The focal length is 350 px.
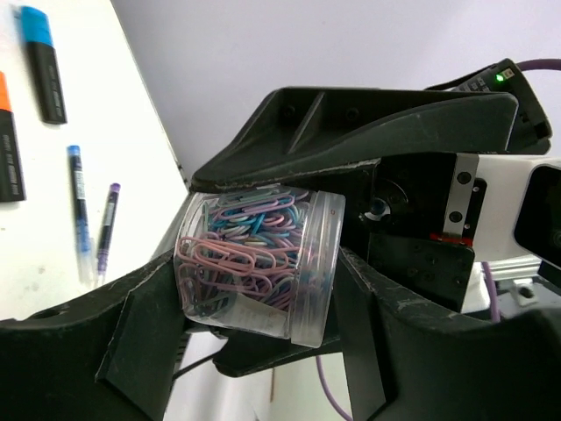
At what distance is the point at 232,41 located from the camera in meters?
0.556

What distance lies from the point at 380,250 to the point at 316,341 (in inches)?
2.98

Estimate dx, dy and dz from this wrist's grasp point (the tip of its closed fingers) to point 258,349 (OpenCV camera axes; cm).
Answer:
(-0.2, 4.5, 0.7)

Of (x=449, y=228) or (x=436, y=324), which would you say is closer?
(x=436, y=324)

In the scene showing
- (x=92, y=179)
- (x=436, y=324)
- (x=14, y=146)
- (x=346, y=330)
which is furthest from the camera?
(x=92, y=179)

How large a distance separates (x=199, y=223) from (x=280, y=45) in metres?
0.518

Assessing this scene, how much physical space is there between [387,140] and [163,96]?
0.566m

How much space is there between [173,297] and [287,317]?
41mm

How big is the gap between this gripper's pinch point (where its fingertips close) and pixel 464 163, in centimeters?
10.0

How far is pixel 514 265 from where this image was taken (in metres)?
0.731

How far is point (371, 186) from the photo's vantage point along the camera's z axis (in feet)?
0.553

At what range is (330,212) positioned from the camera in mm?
124

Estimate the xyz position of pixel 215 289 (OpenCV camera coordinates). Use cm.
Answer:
(-2.0, 2.6, 11.7)

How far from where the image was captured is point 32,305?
0.285m

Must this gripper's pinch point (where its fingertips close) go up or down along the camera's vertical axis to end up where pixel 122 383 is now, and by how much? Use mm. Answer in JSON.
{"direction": "down", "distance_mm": 25}

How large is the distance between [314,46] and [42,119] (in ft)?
1.344

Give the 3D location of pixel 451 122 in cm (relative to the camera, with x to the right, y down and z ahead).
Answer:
(6.7, -3.4, 12.8)

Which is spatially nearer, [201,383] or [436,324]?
[436,324]

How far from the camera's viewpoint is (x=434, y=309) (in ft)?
0.259

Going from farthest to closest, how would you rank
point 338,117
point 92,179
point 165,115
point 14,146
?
point 165,115 > point 92,179 > point 14,146 > point 338,117

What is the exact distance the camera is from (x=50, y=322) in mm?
66

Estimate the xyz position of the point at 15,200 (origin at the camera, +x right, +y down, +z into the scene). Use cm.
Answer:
(-20.8, -1.1, 27.3)

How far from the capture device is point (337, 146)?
0.404 ft

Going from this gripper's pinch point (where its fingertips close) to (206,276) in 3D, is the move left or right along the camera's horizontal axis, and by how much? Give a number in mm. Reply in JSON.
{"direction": "left", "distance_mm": 18}

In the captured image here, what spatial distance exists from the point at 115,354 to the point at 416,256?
0.144m

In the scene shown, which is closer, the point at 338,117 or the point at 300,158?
the point at 300,158

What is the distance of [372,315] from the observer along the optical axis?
85 mm
